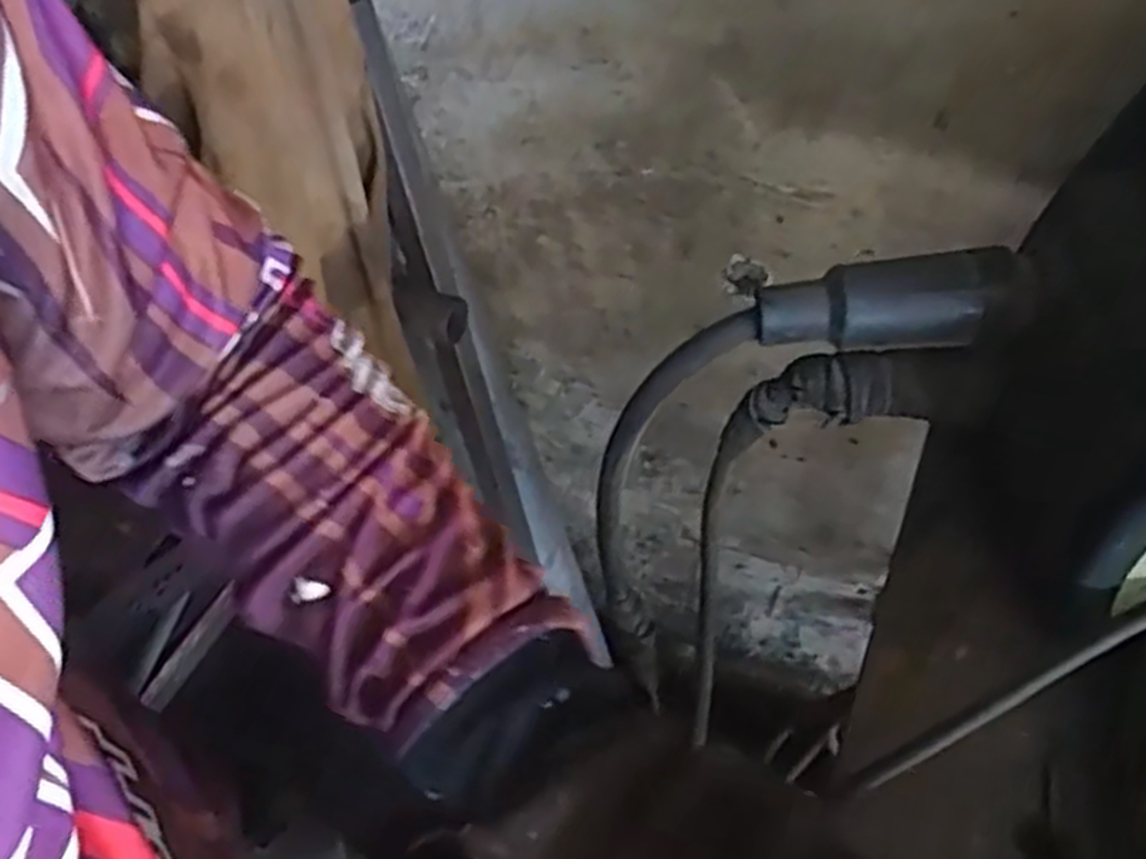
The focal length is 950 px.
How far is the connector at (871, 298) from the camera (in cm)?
37.0
